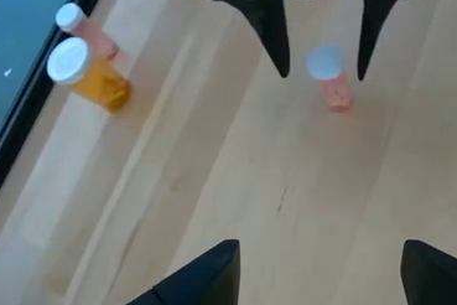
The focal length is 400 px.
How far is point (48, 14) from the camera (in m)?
1.83
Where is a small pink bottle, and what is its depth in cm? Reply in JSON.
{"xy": [74, 24], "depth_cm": 38.5}
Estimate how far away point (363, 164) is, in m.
0.32
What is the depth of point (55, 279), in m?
0.38
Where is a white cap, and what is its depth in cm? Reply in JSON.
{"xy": [72, 55], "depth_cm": 36.0}
